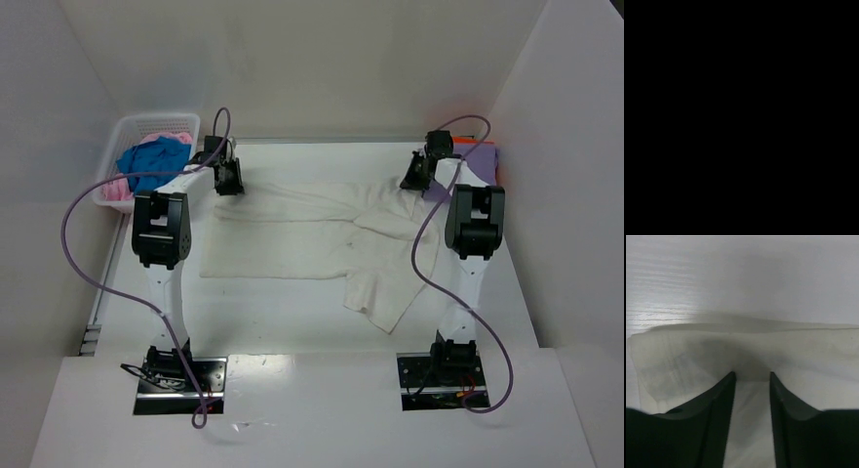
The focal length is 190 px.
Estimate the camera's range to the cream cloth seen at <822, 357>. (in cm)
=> 15.9
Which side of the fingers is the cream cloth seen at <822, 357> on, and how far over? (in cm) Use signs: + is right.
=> 5.9
